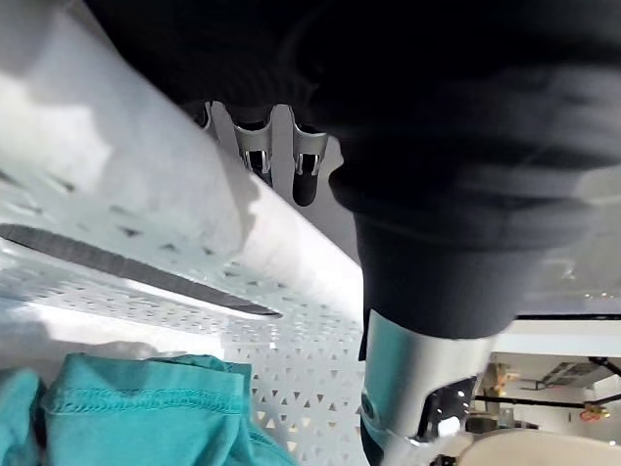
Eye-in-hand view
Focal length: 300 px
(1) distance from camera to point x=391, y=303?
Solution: 7.0 cm
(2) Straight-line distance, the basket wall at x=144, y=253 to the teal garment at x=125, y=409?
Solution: 11.0 cm
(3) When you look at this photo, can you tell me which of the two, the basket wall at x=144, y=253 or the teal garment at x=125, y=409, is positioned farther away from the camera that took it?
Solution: the teal garment
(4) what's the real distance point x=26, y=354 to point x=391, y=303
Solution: 20.8 cm
